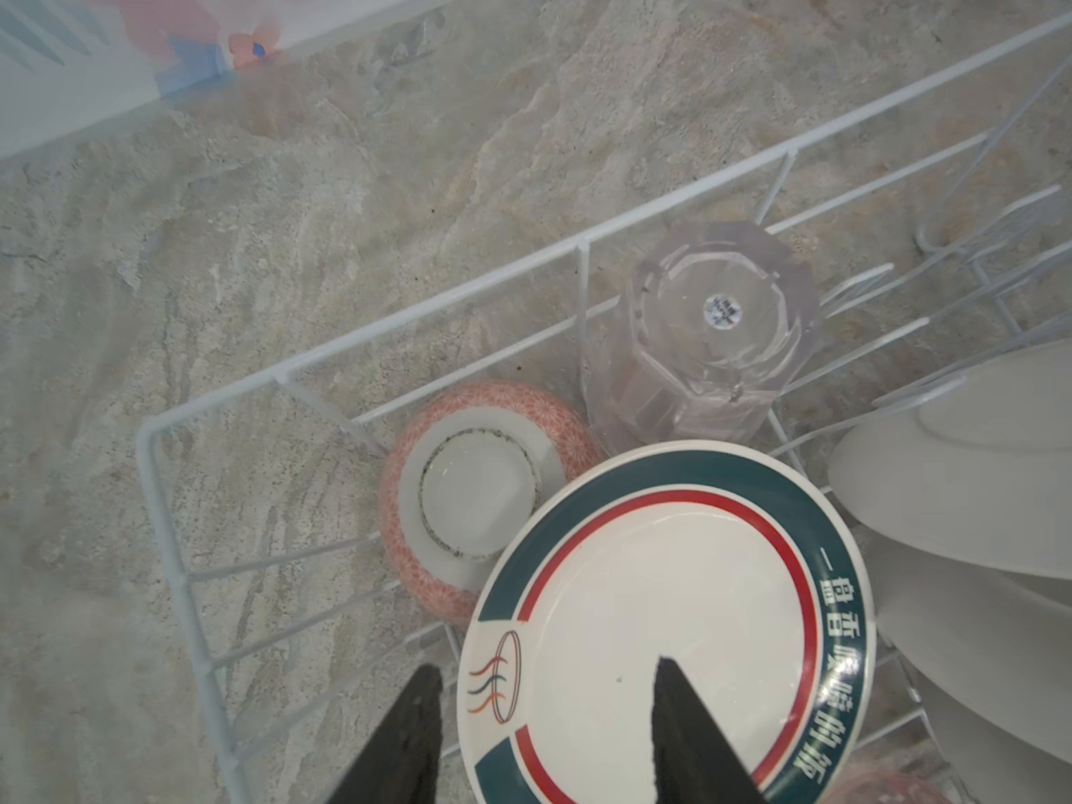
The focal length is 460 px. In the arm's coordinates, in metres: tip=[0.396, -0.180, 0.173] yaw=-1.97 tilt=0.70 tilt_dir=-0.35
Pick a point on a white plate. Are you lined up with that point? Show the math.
White plate: pixel (1055, 692)
Where the gripper would land if lowered straight down: (541, 618)
Offset right in the picture ≈ 0.163 m
Offset up in the picture ≈ -0.016 m
Picture right, in the arm's axes = (cos(yaw), sin(yaw)) = (cos(-1.97), sin(-1.97)) = (-0.389, -0.921)
Picture up, in the arm's axes = (-sin(yaw), cos(yaw)) = (0.921, -0.389)
Move = offset right * picture right + offset up * picture up = 0.163 * (-0.389, -0.921) + (-0.016) * (0.921, -0.389) = (-0.078, -0.144) m
Goal = tip + move = (0.396, -0.180) + (-0.078, -0.144) = (0.318, -0.324) m
Distance to move = sqrt((-0.078)^2 + (-0.144)^2) = 0.164 m
Lined up (within 0.02 m)? 0.164 >= 0.02, so no
